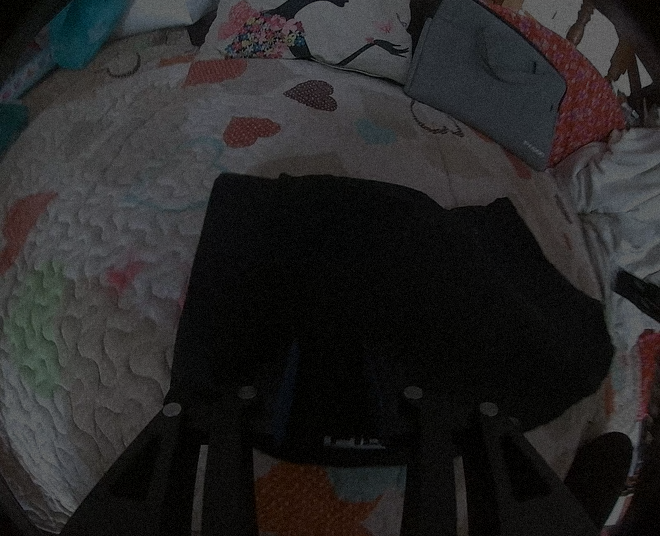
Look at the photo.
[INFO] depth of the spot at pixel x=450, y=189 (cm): 24.1
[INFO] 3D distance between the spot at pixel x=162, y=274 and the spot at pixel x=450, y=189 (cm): 27.4
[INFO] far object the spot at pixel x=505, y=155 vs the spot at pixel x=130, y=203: spot at pixel x=505, y=155
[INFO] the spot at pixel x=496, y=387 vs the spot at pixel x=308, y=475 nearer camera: spot at pixel x=308, y=475
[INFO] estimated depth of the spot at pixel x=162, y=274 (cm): 13.0
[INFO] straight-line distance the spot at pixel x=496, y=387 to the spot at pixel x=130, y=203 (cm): 29.5
